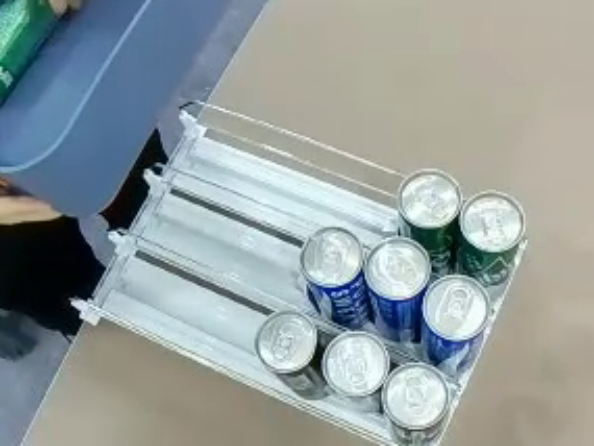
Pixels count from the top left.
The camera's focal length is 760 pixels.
> Say which is more distant from the camera: the green can at pixel x=5, y=34 or pixel x=547, y=40.
Pixel x=547, y=40.
> Is pixel x=299, y=419 less than 96 centimetres away from where the picture was taken? Reply YES or NO.
YES.
> So how far is pixel x=299, y=419 from the green can at pixel x=5, y=34? No need to be exact. Spell it out.
Forty-three centimetres.
> Find the distance between pixel x=182, y=422 and the camera. No need to be exact. Spell it out.
Seventy centimetres.
